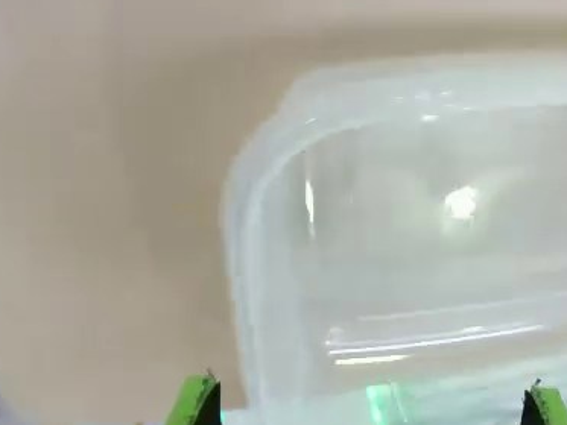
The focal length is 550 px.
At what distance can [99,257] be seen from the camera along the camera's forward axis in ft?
0.87

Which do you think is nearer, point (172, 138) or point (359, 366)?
point (172, 138)

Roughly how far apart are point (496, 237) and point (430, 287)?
0.145 ft

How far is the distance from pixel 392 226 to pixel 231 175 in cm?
8.2

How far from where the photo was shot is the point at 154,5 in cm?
21.1

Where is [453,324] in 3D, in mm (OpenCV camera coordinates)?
(96, 63, 299)

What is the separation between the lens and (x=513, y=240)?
27.4cm

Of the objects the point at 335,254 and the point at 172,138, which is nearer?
the point at 172,138

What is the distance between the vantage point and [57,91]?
22.5 centimetres

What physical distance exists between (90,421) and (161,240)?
0.493 ft

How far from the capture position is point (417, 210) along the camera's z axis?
262mm

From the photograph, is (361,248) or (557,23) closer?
(557,23)

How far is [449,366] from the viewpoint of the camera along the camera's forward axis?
314 millimetres

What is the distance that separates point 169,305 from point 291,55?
14.2cm

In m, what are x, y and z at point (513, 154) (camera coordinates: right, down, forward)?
(0.110, -0.030, 0.249)

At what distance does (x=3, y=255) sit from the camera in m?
0.26

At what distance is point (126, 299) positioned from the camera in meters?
0.28

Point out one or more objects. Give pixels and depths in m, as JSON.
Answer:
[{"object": "basket", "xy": [511, 311], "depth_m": 0.298}]
